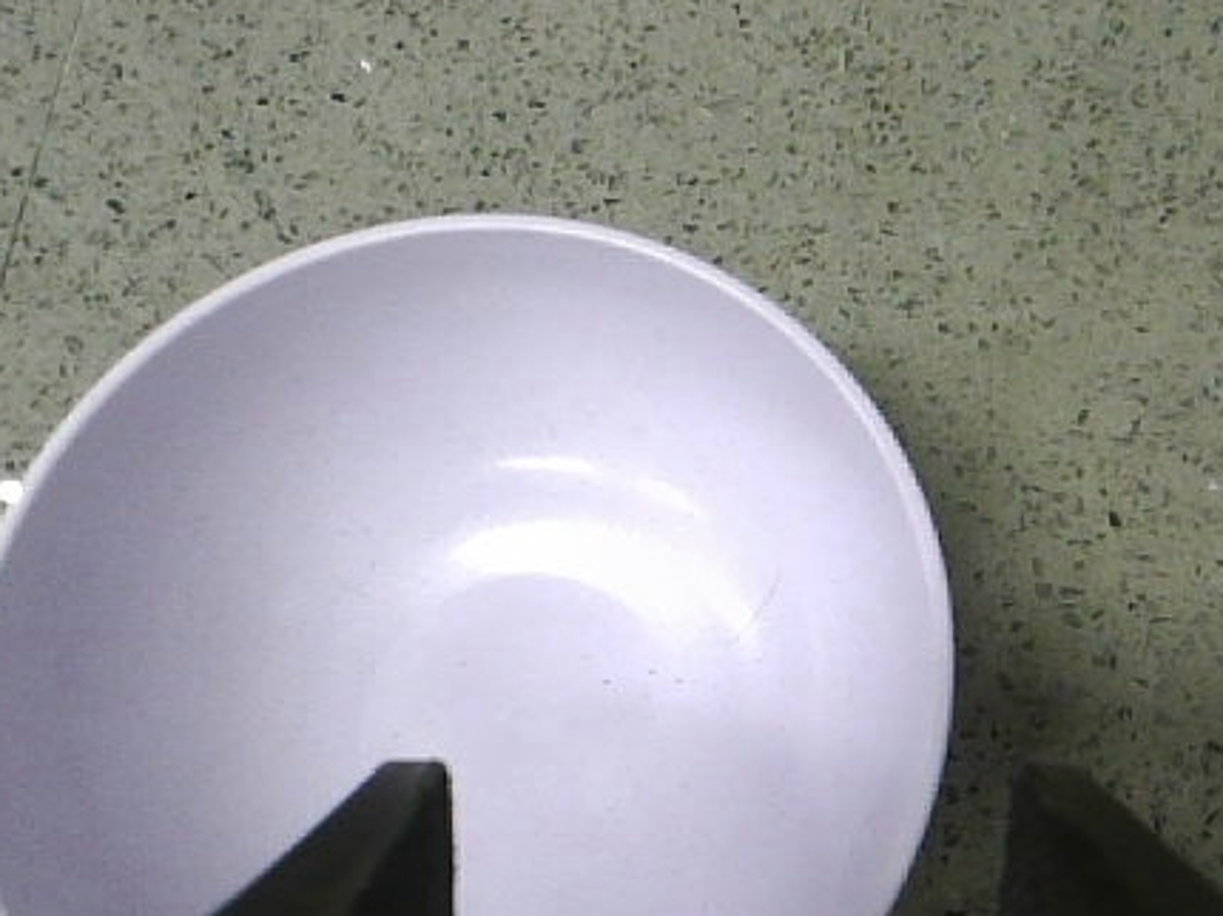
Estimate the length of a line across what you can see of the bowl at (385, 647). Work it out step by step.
True size ≈ 13.2 cm
Edges: (29, 476), (895, 892)
Size in pixels = √((895 − 29)² + (892 − 476)²) = 961 px
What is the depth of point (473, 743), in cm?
23.3
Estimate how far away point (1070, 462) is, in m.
0.259
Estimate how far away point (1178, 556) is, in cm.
25.2
